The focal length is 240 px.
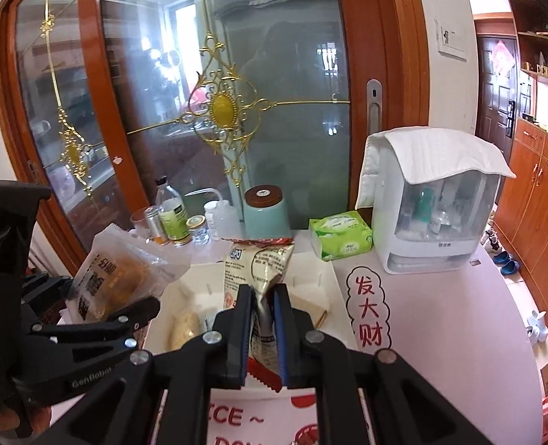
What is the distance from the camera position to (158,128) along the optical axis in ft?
1.768

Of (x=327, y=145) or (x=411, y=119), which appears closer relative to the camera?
(x=411, y=119)

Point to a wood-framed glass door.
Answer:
(221,77)

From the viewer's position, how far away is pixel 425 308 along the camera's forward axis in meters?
0.380

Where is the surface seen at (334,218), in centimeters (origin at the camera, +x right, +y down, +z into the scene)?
(13.7, -1.0, 53.1)

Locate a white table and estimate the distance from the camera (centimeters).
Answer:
[435, 311], 36.9 centimeters

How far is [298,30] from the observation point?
38.6 centimetres

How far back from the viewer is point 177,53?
0.425 meters

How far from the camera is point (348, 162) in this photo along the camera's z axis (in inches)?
21.81

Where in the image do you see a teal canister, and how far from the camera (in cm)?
(264, 214), 51.4 cm

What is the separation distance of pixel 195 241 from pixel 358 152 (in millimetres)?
482

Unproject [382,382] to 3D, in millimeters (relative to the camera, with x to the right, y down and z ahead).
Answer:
(33, 48, 54)

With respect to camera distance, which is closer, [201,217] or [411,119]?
[411,119]

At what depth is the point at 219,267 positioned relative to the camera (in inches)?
17.21

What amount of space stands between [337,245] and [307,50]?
0.431 metres

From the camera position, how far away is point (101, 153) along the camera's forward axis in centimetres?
63.6

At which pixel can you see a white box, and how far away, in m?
(322, 272), 0.446 m

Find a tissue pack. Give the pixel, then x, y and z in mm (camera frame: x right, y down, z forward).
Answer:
(340, 235), at (144, 27, 502)

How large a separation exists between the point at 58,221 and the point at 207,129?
1.011 meters

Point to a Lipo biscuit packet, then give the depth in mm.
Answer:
(260, 272), 118 mm

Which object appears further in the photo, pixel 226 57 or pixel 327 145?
pixel 327 145

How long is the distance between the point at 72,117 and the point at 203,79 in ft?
1.836

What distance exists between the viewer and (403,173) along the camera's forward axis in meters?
0.315
